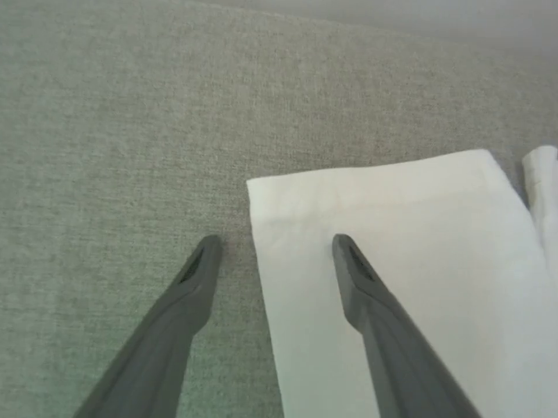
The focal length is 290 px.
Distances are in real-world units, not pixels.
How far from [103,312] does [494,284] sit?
17.0 cm

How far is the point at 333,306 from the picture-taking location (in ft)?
0.40

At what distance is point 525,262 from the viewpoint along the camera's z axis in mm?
132

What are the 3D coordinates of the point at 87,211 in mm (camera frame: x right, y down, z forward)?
(-81, 1, 123)

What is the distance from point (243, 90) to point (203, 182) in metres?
0.06

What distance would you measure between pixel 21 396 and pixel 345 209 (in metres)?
0.15

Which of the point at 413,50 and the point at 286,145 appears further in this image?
the point at 413,50

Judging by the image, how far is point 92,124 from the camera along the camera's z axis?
0.442ft

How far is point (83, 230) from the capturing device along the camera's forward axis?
121 mm

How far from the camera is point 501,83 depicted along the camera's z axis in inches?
6.66

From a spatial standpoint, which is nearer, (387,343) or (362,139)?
(387,343)

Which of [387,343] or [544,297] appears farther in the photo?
[544,297]

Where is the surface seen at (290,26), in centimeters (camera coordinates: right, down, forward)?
(0.6, -10.6, 16.2)

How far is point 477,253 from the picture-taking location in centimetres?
13.2

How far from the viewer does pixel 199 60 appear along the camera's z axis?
0.500 feet

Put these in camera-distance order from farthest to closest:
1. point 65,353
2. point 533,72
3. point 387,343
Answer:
point 533,72, point 65,353, point 387,343

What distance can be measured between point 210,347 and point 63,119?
12.4cm

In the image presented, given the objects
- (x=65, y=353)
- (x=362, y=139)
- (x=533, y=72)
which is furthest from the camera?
(x=533, y=72)

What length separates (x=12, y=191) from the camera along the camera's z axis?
12.3 centimetres

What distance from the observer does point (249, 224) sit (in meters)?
0.13

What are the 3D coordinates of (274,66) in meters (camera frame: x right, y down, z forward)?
(-0.003, -0.079, 0.156)

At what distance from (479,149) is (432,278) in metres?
0.08

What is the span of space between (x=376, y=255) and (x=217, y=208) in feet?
0.25
